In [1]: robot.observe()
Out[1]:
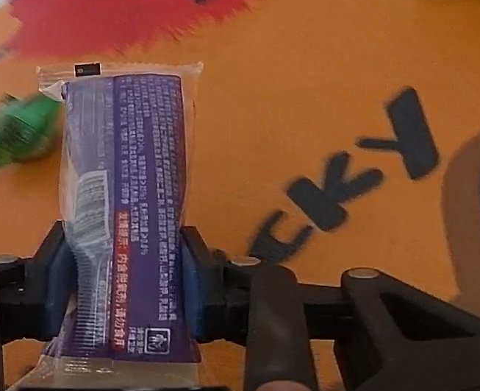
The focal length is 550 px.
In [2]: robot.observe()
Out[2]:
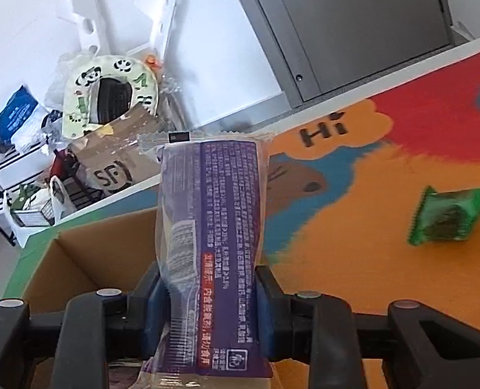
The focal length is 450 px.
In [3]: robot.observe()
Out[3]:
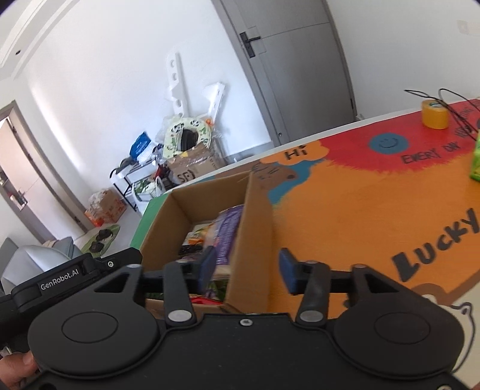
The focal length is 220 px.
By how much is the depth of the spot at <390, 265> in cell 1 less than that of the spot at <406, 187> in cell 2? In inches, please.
6.6 inches
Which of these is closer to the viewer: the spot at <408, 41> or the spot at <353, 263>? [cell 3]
the spot at <353, 263>
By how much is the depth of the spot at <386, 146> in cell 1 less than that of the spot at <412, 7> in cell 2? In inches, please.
61.3 inches
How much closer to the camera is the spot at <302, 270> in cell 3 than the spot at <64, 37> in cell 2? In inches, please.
67.1 inches
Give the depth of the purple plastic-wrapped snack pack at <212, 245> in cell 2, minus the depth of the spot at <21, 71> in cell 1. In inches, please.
-9.4 inches
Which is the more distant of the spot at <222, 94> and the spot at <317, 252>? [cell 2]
the spot at <222, 94>
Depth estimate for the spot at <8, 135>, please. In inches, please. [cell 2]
75.2 inches
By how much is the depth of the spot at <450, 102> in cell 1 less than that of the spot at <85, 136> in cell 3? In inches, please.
64.9 inches
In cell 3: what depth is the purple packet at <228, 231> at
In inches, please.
10.8 inches
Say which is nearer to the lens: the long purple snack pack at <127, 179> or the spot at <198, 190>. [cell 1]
the long purple snack pack at <127, 179>
